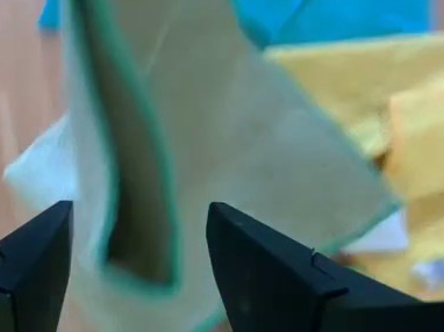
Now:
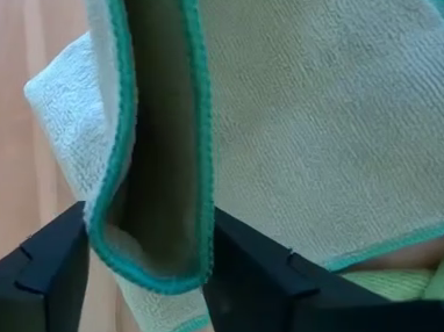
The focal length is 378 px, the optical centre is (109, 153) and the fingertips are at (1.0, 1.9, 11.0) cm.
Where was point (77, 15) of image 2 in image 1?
[43, 113]
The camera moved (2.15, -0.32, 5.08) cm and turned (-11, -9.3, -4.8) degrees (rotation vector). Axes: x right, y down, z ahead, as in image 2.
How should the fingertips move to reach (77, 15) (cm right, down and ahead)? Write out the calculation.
Match in image 1: (43, 113)
Lens distortion: small
With the camera's turn undone = (43, 113) rotated by (11, 9.3, 4.8) degrees = (110, 35)
Parallax in x = 110 - 77 = 33 px
Pixels from centre = 110 - 109 = 1 px
Depth = (focal length · move right - pixels from centre · move ahead) / parallax = (378 · 2.15 - 1 · 5.08) / 33 = (812.7 - 5.08) / 33 = 807.62 / 33 = 24.5 cm
Right of the camera = (x - centre x) · depth / focal length = (77 - 109) · 24.5 / 378 = -2.1 cm
Down from the camera = (y - centre y) · depth / focal length = (15 - 153) · 24.5 / 378 = -8.9 cm
From the fingertips = (right, down, depth) - fingertips = (-2.1, -8.9, 24.5) - (1.0, 1.9, 11.0) = (-3.1, -10.8, 13.5) cm
Between the fingers? no
